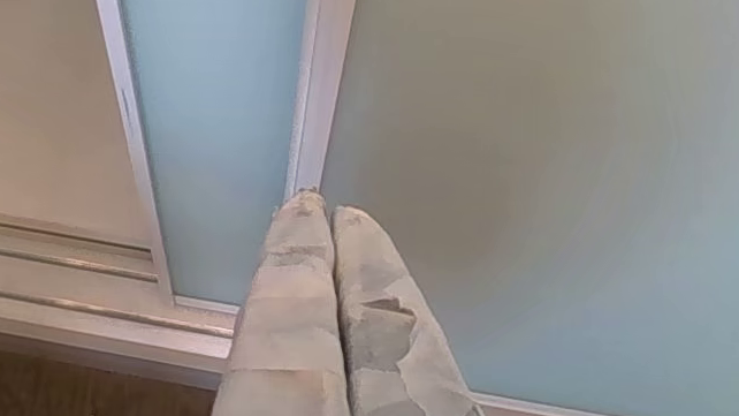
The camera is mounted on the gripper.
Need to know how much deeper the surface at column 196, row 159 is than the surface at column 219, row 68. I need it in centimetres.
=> It's 7.4 cm farther away.
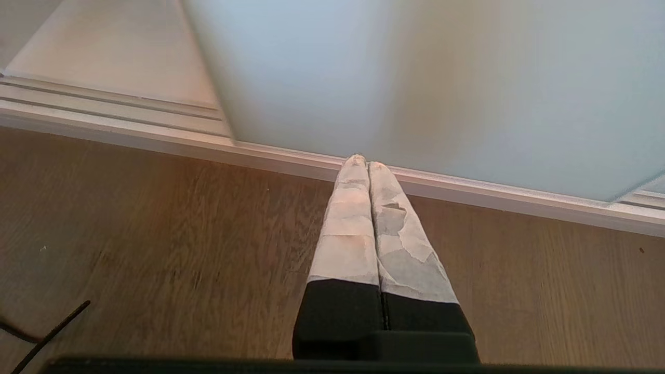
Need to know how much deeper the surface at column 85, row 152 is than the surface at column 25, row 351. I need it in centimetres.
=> It's 17.9 cm farther away.
